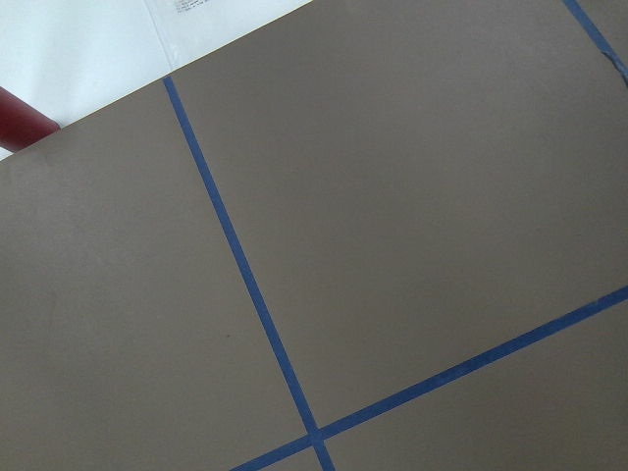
1. Quick one: depth of pixel <554, 98>? (in meters)
~0.430 metres.
2. For this image, determine the depth of pixel <103, 343>. (in meters)
~0.446 metres.
3. Could you estimate how far pixel <179, 219> is from the camera? (in meters)
~0.462 metres.
4. Determine the distance from pixel <217, 231> to pixel <115, 302>. (in meters)
~0.124 metres.
5. Work out how far pixel <115, 302> is from the camera's viewpoint. (in meters)
~0.453 metres.
6. Camera-wise, pixel <217, 231> or pixel <159, 75>, which is closer?
Pixel <217, 231>.
7. Guess how far pixel <411, 147> is from the lens. (in meters)
~0.442 metres.
